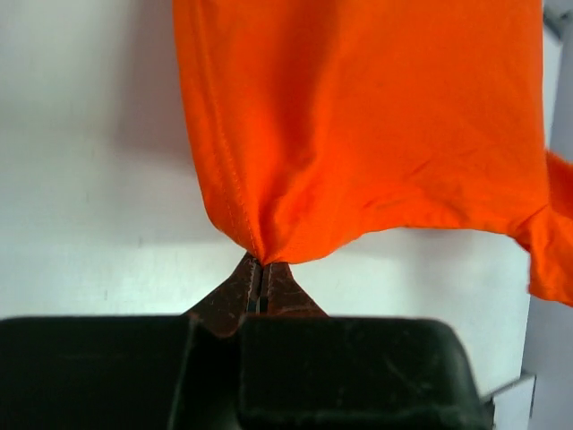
Please estimate how far pixel 185,223 lies from pixel 514,334. Measure in cm.
=> 69.9 centimetres
depth from camera for pixel 135,136
Measure in cm.
=> 24.8 centimetres
Compare the depth of pixel 31,133 and pixel 514,334; which is closer to the camera?
=> pixel 31,133
What's the range from the camera to pixel 185,223 (cm)?
=> 27.5 centimetres
Are the camera and pixel 172,137 less than 10 centimetres apart?
=> no
distance pixel 509,324 and pixel 135,136
Measure in cm.
=> 72.1 centimetres
distance from pixel 555,34 to pixel 172,137 (cm)?
=> 77.7 centimetres
Tell me the distance between the camera and pixel 555,34. Measure in cm.
=> 66.0 centimetres
